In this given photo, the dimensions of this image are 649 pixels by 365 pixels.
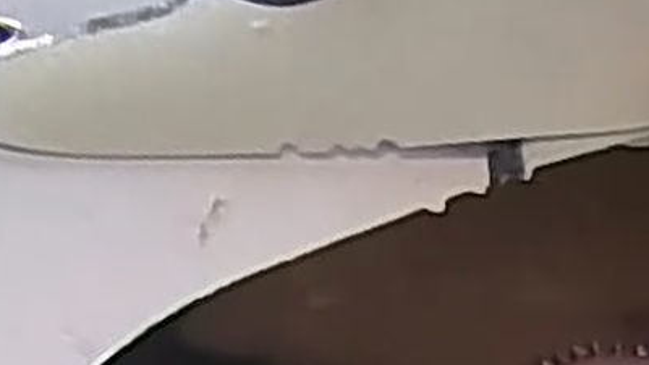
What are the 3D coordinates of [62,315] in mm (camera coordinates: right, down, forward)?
(-53, 27, 260)

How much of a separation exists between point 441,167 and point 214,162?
0.053m

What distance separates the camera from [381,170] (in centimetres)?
29.8

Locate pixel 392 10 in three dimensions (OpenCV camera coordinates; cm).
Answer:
(1.8, -4.5, 32.8)

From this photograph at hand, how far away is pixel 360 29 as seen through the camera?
12.78 inches

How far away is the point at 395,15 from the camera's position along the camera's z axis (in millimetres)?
327

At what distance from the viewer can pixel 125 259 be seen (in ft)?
0.900

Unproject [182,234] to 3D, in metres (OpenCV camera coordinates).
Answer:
(-0.031, 0.012, 0.283)

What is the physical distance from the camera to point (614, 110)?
308 millimetres

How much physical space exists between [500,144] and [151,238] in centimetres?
8.5

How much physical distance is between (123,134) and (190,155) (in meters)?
0.017

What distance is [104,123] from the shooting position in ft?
0.999

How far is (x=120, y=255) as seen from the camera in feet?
0.903

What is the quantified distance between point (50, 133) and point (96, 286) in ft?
0.166

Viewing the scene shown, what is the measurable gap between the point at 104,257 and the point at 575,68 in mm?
129

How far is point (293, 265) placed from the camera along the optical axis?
0.272 m

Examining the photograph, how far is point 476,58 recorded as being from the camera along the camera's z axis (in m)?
0.313

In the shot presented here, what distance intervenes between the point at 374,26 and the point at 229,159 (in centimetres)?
5.5
